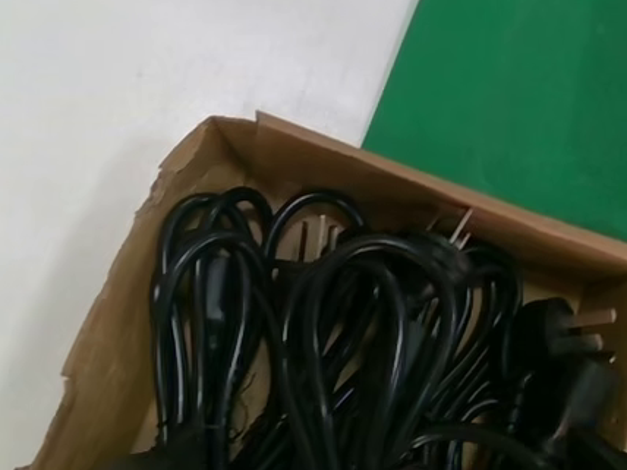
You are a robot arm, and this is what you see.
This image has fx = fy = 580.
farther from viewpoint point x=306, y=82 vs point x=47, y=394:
Point x=306, y=82.
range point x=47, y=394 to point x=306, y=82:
19.4 centimetres.
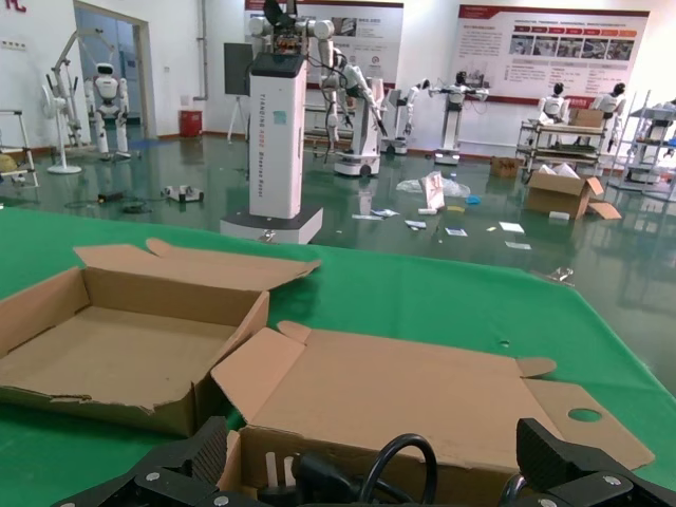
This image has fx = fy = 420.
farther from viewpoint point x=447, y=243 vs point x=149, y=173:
Point x=149, y=173.
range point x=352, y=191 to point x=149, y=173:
246.2 centimetres.
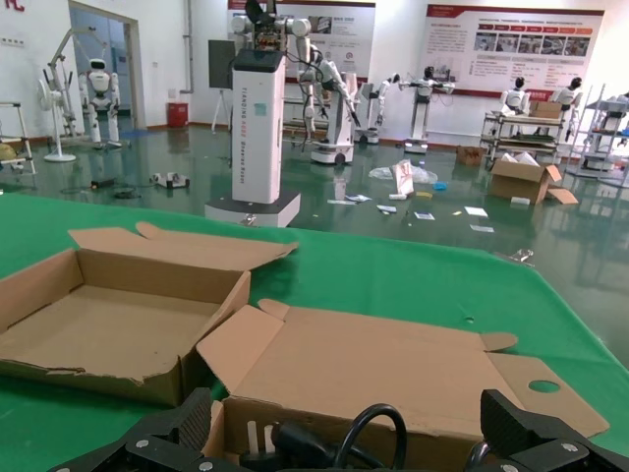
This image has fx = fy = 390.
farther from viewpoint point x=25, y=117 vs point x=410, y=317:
Point x=25, y=117.
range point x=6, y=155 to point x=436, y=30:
605.4 centimetres.
